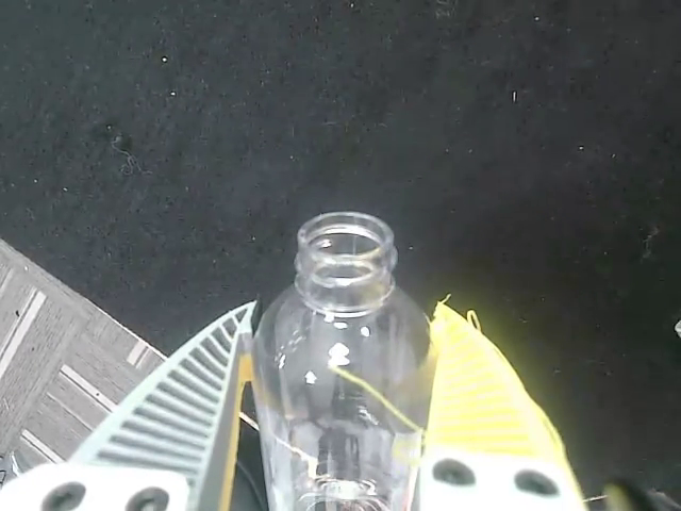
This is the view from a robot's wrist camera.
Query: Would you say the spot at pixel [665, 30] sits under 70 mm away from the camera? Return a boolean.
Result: False
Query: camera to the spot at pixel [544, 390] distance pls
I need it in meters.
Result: Around 0.206 m
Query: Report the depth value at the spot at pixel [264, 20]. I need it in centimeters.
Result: Around 18.9 cm
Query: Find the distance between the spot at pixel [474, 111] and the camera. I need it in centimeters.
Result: Around 19.7 cm
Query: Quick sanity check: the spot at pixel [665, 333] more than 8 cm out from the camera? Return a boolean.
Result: True
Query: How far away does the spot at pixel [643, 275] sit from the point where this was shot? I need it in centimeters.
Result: Around 18.8 cm
